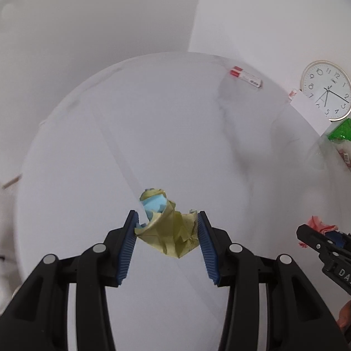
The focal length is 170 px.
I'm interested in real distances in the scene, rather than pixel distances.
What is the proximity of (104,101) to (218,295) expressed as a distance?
485 mm

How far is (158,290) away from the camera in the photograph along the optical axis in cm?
20.2

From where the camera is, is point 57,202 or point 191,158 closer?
point 57,202

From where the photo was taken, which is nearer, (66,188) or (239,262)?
(239,262)

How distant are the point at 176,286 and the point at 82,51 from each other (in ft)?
3.39

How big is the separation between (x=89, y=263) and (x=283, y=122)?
0.65 m

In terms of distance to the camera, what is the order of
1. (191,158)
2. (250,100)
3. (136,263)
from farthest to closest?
(250,100) > (191,158) > (136,263)

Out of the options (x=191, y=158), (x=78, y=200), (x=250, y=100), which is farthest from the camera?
(x=250, y=100)

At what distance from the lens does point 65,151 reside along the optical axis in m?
0.29

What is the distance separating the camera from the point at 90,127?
33.3 cm

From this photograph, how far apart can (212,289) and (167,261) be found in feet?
0.27

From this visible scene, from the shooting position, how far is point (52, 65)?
57.1 cm

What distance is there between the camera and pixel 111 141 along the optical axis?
0.32 metres

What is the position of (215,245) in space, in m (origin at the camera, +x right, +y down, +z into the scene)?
(0.022, 0.037, 0.085)

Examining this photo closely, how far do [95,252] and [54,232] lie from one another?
0.21 meters

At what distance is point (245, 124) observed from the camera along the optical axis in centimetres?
43.1

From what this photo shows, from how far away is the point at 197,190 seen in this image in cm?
29.9

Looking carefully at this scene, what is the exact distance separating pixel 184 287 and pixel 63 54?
40.88 inches

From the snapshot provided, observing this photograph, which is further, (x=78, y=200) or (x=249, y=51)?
(x=249, y=51)

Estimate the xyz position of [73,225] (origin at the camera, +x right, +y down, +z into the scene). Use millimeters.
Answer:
(-159, 79, 226)

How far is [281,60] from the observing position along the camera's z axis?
0.55 m

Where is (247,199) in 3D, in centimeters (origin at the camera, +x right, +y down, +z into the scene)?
(13.9, 4.5, 30.7)

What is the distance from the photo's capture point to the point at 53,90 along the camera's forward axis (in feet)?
2.28
